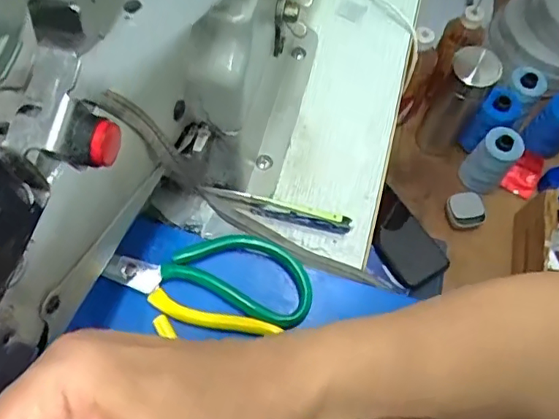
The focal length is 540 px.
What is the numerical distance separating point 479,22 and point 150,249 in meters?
0.56

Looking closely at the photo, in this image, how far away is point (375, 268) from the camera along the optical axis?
808 millimetres

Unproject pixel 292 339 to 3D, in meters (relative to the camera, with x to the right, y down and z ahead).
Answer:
(0.006, 0.058, 0.245)

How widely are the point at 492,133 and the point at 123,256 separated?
60.8 centimetres

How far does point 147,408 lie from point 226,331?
0.17m

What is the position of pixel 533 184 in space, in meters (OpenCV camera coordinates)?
(0.405, -0.040, 0.864)

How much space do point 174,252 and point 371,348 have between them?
18.1cm

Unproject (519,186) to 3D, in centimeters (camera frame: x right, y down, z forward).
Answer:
(38.3, -3.7, 86.6)

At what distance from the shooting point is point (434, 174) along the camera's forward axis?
87.5 cm

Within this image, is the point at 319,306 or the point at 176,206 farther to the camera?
the point at 176,206

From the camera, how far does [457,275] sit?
0.82 m

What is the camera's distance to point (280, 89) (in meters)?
0.47

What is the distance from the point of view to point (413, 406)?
0.841 feet

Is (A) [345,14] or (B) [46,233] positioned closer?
(B) [46,233]

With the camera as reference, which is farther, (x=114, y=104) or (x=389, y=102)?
(x=389, y=102)

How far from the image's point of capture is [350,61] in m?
0.55

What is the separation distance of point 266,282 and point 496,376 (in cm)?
16.6

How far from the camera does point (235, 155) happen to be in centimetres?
36.8

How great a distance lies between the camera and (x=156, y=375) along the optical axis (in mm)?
200

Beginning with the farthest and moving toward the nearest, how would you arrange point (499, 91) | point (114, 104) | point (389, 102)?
point (499, 91), point (389, 102), point (114, 104)

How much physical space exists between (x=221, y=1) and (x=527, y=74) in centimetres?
61.4

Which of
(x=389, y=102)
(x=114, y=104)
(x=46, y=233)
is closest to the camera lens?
(x=46, y=233)

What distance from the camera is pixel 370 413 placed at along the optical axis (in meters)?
0.25
